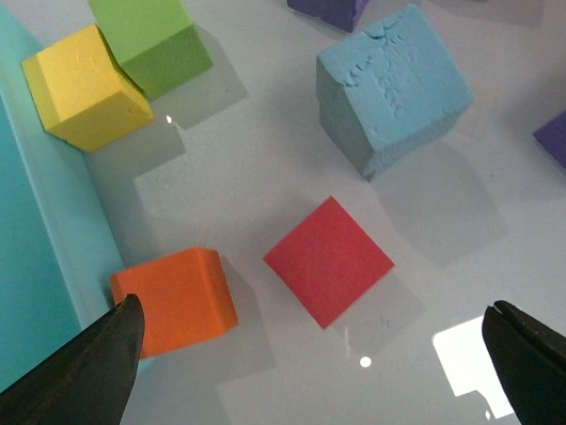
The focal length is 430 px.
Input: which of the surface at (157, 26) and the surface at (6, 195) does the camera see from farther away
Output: surface at (6, 195)
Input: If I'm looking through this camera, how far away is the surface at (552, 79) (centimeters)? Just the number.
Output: 33.8
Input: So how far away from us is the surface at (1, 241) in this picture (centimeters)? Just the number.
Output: 34.8
